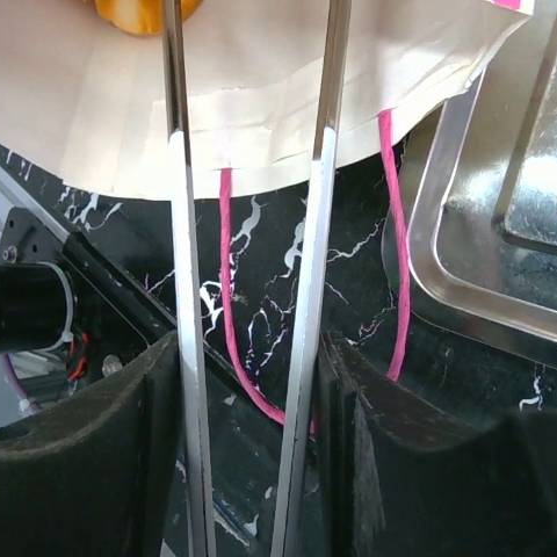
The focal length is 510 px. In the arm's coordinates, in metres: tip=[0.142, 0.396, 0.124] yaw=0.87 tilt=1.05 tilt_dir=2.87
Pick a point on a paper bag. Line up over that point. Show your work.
Paper bag: pixel (19, 64)
Where the gripper would land: (392, 325)
Offset right in the picture ~ -0.109 m
Offset up in the picture ~ 0.109 m
Picture right, in the arm's axes = (cos(yaw), sin(yaw)) = (cos(0.87), sin(0.87)) = (0.645, 0.764)
Picture up, in the arm's axes = (-sin(yaw), cos(yaw)) = (-0.764, 0.645)
Move = offset right * picture right + offset up * picture up = -0.109 * (0.645, 0.764) + 0.109 * (-0.764, 0.645) = (-0.154, -0.013) m
Goal = tip + move = (0.142, 0.396) + (-0.154, -0.013) = (-0.012, 0.383) m
Length of the move = sqrt((-0.154)**2 + (-0.013)**2) = 0.155 m
Lined up already (within 0.02 m)? 0.155 >= 0.02, so no
